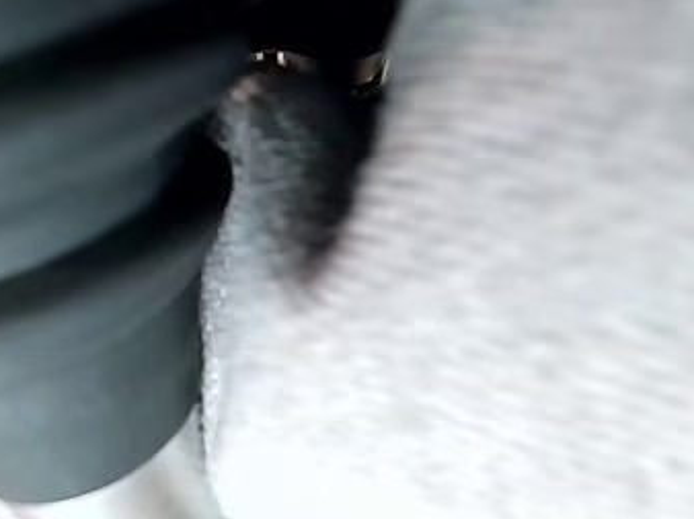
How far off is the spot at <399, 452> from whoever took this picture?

3.0 inches

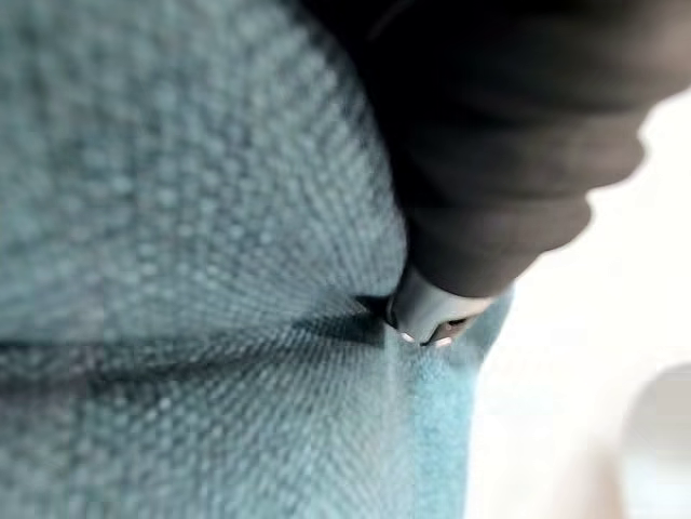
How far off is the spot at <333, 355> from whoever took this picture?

3.2 inches

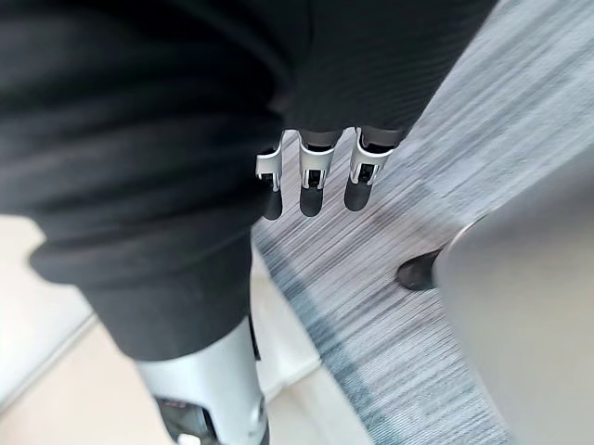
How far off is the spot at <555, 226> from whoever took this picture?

5.8 inches

